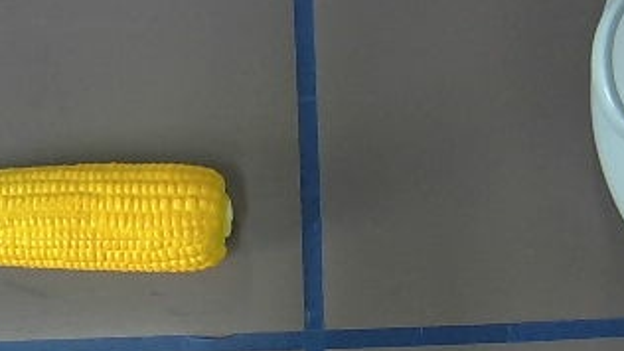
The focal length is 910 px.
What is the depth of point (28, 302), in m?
0.47
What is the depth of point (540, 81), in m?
0.46
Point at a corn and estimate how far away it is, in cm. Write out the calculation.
Position in the image: (103, 217)
Endpoints: (39, 166), (39, 267)
Size in the image = 267 - 166 = 101 px
Actual size ~ 4.7 cm
Depth = focal length * actual size / size in the image = 910 * 4.7 / 101 = 42.3 cm
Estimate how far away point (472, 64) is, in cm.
45.6
